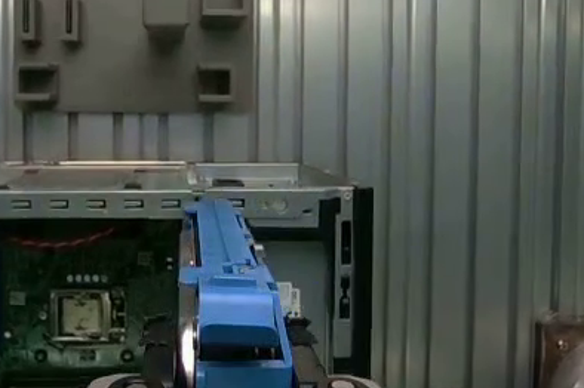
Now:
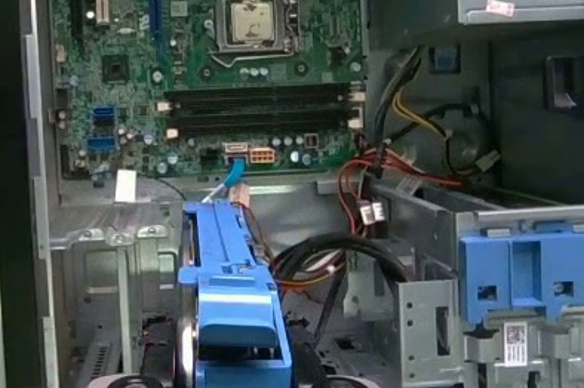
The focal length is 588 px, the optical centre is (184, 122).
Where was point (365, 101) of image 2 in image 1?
hidden
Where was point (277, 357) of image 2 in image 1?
on the gripper
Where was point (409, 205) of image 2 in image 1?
out of view
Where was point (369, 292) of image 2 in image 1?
out of view
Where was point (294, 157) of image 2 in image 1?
out of view
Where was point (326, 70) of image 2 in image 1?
hidden
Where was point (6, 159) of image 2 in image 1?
out of view
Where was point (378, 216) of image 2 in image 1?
out of view
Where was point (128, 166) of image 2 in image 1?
out of view
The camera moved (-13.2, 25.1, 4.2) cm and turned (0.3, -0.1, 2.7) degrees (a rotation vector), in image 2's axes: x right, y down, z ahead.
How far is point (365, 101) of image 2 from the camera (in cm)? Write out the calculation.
In image 1: hidden, so can't triangulate
Estimated depth ~ 47.1 cm
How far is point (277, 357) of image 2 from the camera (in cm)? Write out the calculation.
In image 1: it moves with the camera, so can't triangulate
Estimated depth ~ 13.2 cm
